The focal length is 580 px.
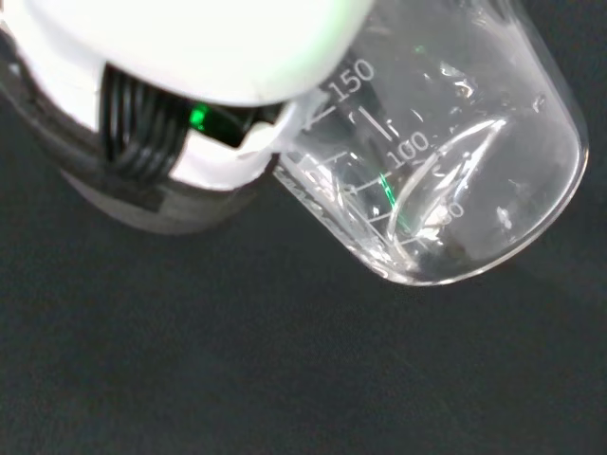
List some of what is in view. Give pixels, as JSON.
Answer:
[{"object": "held beaker", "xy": [446, 181]}]

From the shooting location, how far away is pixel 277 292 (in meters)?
0.252

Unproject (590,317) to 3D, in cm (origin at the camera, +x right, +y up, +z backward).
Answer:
(13.4, -4.2, -27.7)

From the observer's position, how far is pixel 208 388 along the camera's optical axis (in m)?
0.238

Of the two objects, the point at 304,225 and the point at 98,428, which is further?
the point at 304,225

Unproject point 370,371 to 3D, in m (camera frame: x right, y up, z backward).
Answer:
(0.028, -0.062, -0.252)

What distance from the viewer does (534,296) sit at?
274 millimetres

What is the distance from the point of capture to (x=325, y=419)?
0.801ft

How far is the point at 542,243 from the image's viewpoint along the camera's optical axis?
281 mm

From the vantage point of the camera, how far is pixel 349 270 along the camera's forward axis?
26.0 centimetres

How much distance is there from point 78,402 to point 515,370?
187mm

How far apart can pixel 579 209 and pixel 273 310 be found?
160mm

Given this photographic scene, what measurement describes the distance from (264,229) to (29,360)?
0.350 feet

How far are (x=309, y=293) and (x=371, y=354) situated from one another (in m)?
0.038

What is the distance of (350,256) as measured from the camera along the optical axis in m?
0.262

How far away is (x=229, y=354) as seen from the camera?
243mm
